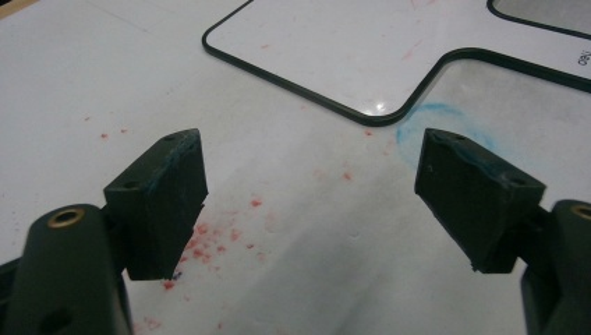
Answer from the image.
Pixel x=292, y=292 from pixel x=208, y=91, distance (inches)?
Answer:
5.3in.
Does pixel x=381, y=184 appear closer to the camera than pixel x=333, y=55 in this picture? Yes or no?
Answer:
Yes.
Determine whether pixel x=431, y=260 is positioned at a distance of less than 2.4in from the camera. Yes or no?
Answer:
No.
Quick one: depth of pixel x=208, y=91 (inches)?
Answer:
7.7in.
